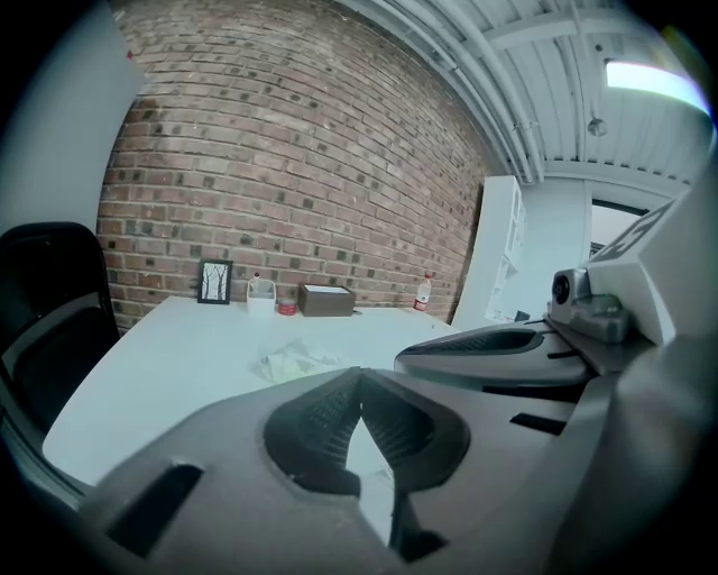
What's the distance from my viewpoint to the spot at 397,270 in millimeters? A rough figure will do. 916
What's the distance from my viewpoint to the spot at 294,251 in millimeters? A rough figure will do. 620
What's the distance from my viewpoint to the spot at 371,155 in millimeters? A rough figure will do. 658
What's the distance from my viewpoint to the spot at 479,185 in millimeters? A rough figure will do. 1189
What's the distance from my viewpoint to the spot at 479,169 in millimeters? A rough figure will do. 1142
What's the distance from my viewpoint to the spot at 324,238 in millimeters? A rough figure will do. 668
